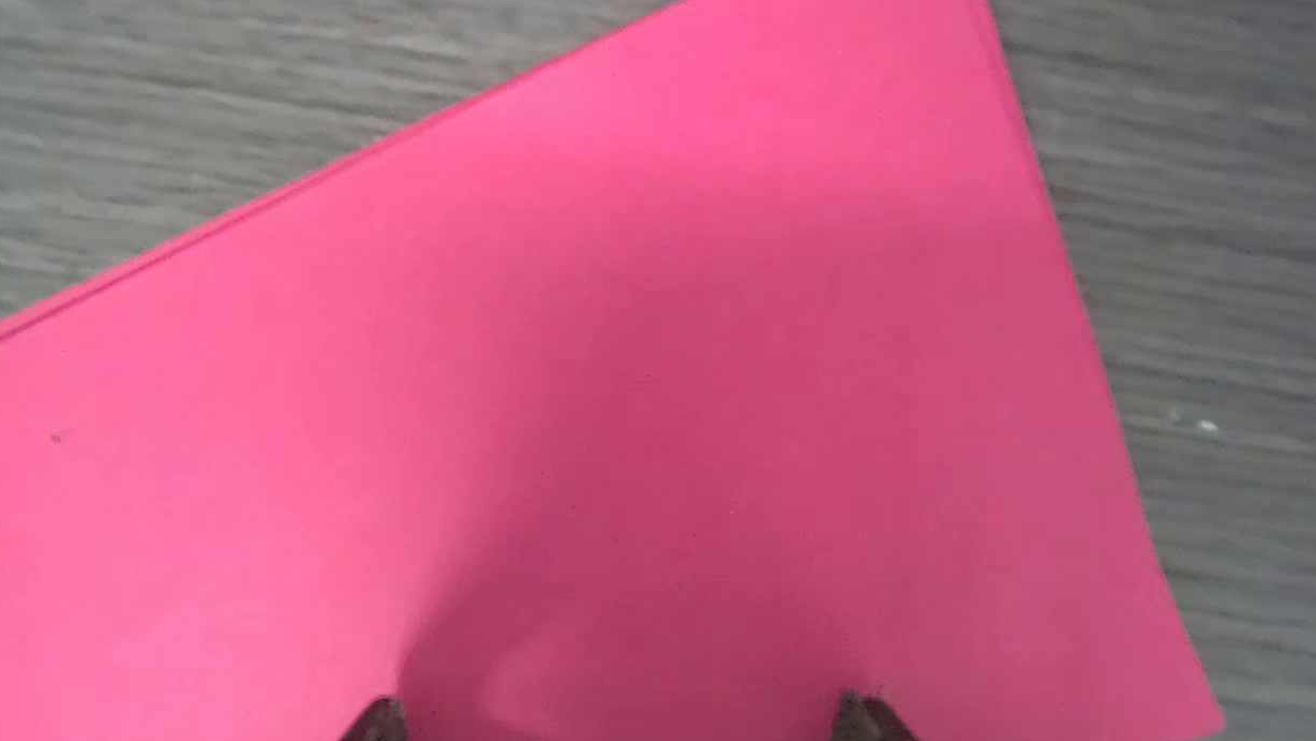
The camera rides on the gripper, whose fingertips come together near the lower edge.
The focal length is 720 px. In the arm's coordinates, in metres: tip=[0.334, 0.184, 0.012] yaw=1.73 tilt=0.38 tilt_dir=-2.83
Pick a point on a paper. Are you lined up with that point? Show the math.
Paper: at (603, 430)
Going straight down, the gripper lands at: (650, 733)
Offset right in the picture ≈ -0.006 m
Offset up in the picture ≈ 0.038 m
Picture right, in the arm's axes = (cos(yaw), sin(yaw)) = (cos(1.73), sin(1.73)) = (-0.159, 0.987)
Picture up, in the arm's axes = (-sin(yaw), cos(yaw)) = (-0.987, -0.159)
Move = offset right * picture right + offset up * picture up = -0.006 * (-0.159, 0.987) + 0.038 * (-0.987, -0.159) = (-0.037, -0.012) m
Target = tip + move = (0.334, 0.184) + (-0.037, -0.012) = (0.297, 0.172) m
Length of the move = sqrt((-0.037)^2 + (-0.012)^2) = 0.039 m
Lined up (within 0.02 m)? 0.039 >= 0.02, so no
